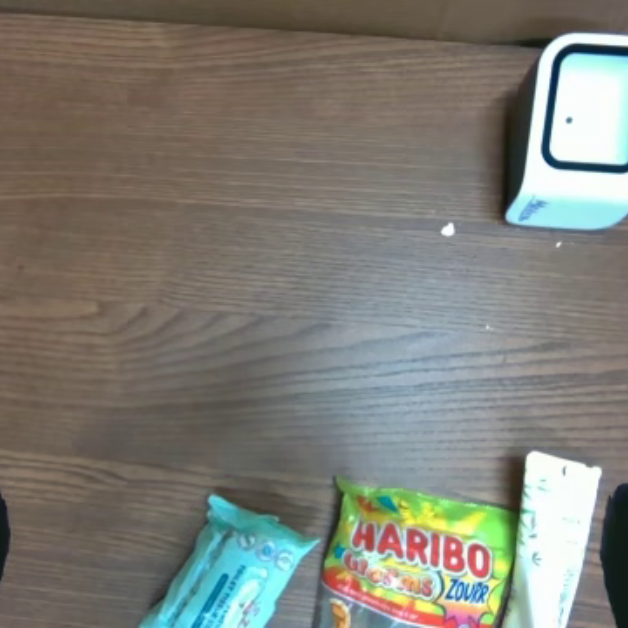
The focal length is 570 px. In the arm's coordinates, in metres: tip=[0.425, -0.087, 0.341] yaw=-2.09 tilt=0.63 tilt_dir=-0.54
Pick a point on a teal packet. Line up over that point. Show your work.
Teal packet: pixel (231, 581)
Spot straight below the gripper: (290, 440)
Gap right in the picture ≈ -0.040 m
Gap up in the picture ≈ -0.094 m
Picture right, in the arm's axes = (cos(yaw), sin(yaw)) = (cos(-2.09), sin(-2.09)) = (-0.496, -0.868)
Picture up, in the arm's axes = (-sin(yaw), cos(yaw)) = (0.868, -0.496)
Move = gap right × picture right + gap up × picture up = -0.040 × (-0.496, -0.868) + (-0.094) × (0.868, -0.496) = (-0.062, 0.081) m
Goal = tip + move = (0.425, -0.087) + (-0.062, 0.081) = (0.363, -0.006) m
Distance to move = √((-0.062)² + 0.081²) = 0.102 m
Lined up before the move (within 0.02 m)? 0.102 ≥ 0.02, so no
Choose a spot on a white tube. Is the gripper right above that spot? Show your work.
White tube: pixel (560, 480)
Spot straight below the gripper: (290, 440)
Gap right in the picture ≈ 0.192 m
Gap up in the picture ≈ -0.026 m
Picture right, in the arm's axes = (cos(yaw), sin(yaw)) = (cos(-2.09), sin(-2.09)) = (-0.496, -0.868)
Picture up, in the arm's axes = (-sin(yaw), cos(yaw)) = (0.868, -0.496)
Move = gap right × picture right + gap up × picture up = 0.192 × (-0.496, -0.868) + (-0.026) × (0.868, -0.496) = (-0.118, -0.154) m
Goal = tip + move = (0.425, -0.087) + (-0.118, -0.154) = (0.307, -0.241) m
Distance to move = √((-0.118)² + (-0.154)²) = 0.194 m
Lined up (within 0.02 m)? 0.194 ≥ 0.02, so no
